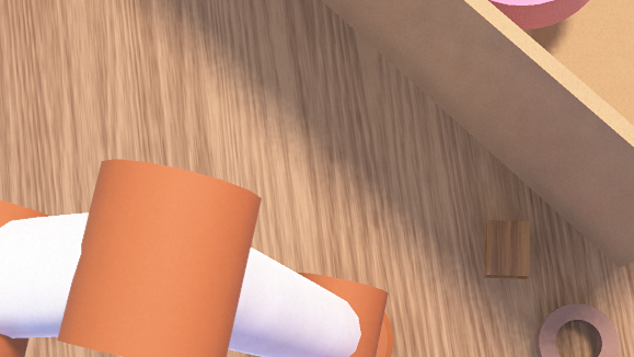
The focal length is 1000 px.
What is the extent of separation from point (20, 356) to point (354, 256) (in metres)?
0.391

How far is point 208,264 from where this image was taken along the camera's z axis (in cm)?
33.1

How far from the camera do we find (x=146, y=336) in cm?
32.0

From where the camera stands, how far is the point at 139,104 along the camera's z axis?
782 millimetres

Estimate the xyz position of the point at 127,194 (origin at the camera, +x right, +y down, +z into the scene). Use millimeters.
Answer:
(-63, 5, 331)

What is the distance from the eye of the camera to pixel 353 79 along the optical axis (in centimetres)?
77.4

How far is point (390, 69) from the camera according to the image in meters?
0.773

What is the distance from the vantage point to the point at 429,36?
64.7cm

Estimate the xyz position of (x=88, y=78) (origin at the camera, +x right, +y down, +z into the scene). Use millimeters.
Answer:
(-181, -79, 789)

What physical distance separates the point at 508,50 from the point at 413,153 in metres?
0.210

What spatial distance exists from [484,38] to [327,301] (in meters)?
0.177

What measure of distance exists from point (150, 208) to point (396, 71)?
0.468 meters

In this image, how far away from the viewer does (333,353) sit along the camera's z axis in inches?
21.56

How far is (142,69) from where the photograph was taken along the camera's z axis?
0.787m
